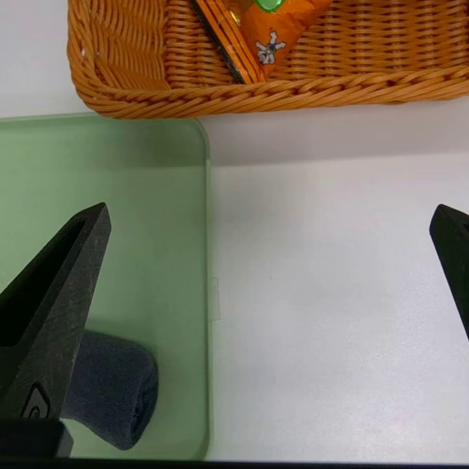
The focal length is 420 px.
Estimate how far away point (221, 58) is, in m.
0.316
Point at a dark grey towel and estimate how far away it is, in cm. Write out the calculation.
Pixel: (114, 385)
Endpoints: (100, 437), (127, 341)
Size in the image = √((127 - 100)² + (437 - 341)²) = 100 px
Actual size ≈ 6.0 cm
Distance = focal length · actual size / size in the image = 420 · 6.0 / 100 = 25.2 cm
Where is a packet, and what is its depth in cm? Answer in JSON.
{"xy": [256, 28], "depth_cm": 28.0}
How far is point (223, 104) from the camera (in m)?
0.236
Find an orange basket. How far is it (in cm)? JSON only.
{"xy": [389, 51], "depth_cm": 30.8}
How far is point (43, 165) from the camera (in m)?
0.336
